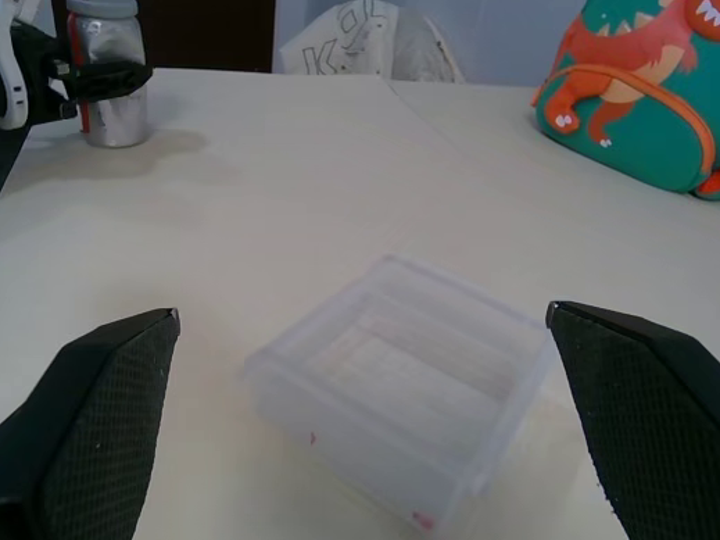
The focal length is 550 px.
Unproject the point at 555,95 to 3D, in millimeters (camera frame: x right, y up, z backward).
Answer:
(210, 189, -605)

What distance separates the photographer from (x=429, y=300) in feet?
1.061

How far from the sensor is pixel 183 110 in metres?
0.527

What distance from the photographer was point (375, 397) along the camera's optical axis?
25.3 cm

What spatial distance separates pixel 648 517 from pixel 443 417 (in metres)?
0.177

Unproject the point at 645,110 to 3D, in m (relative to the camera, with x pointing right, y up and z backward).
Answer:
(0.272, 0.153, -0.539)

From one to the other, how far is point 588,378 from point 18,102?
39.6cm

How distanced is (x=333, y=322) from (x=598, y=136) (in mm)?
412

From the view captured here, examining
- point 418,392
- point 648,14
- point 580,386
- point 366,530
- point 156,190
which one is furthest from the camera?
point 648,14

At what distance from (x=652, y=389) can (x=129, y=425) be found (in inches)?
2.86

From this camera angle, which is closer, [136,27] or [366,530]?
[366,530]

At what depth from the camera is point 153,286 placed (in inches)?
11.61

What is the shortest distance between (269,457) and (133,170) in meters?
0.286

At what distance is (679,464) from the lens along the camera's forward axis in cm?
7.0

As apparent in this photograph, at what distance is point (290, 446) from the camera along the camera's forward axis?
0.722 ft

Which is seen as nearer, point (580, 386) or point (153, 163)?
point (580, 386)

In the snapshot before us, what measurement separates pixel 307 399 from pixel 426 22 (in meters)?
1.265

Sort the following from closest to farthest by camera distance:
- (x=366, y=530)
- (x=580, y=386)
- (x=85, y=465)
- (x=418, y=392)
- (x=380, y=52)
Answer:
(x=85, y=465) → (x=580, y=386) → (x=366, y=530) → (x=418, y=392) → (x=380, y=52)

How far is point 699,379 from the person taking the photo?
7.2 cm

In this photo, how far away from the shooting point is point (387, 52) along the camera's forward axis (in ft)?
4.390

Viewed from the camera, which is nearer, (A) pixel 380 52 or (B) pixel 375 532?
(B) pixel 375 532

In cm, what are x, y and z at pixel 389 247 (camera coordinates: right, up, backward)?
(1.8, 1.5, -36.8)

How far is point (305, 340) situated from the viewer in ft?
0.908
